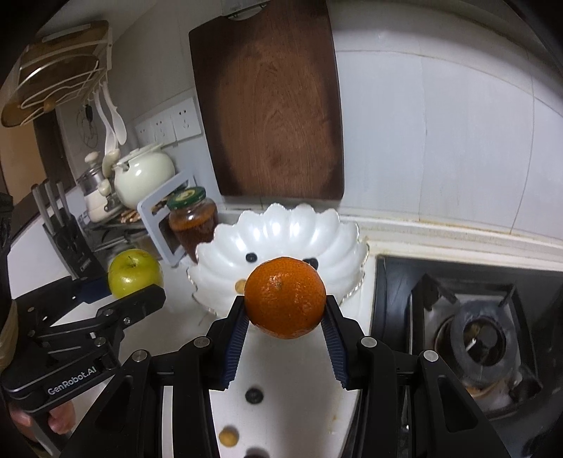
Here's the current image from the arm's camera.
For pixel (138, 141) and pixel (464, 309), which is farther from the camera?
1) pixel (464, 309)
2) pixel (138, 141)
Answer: 2
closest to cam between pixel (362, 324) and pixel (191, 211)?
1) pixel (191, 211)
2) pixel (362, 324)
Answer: 2
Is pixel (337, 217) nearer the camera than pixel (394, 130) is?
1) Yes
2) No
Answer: 2
